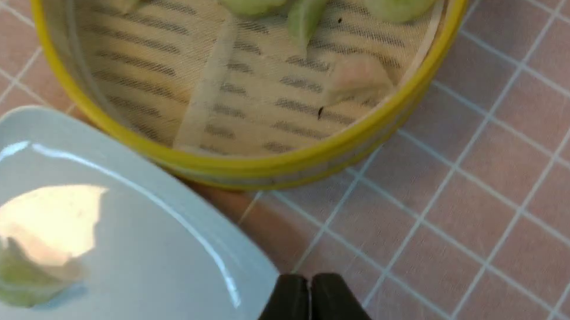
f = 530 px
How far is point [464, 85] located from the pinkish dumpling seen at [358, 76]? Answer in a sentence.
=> In the real scene, point [464, 85] and the pinkish dumpling seen at [358, 76] are separated by 3.2 inches, point to point.
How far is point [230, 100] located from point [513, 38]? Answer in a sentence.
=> In the real scene, point [230, 100] and point [513, 38] are separated by 7.6 inches, point to point.
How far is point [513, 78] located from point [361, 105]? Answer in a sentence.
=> In the real scene, point [513, 78] and point [361, 105] are separated by 4.4 inches, point to point.
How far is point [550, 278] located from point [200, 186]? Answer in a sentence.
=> In the real scene, point [550, 278] and point [200, 186] are separated by 8.9 inches, point to point.
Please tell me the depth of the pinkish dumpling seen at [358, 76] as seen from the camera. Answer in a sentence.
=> The depth of the pinkish dumpling seen at [358, 76] is 12.6 inches.
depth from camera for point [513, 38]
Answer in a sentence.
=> The z-distance from the camera to point [513, 38] is 14.1 inches.
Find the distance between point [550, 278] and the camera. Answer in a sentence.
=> The depth of point [550, 278] is 12.8 inches.
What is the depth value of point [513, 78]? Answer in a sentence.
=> From where the picture was taken, point [513, 78] is about 13.8 inches away.
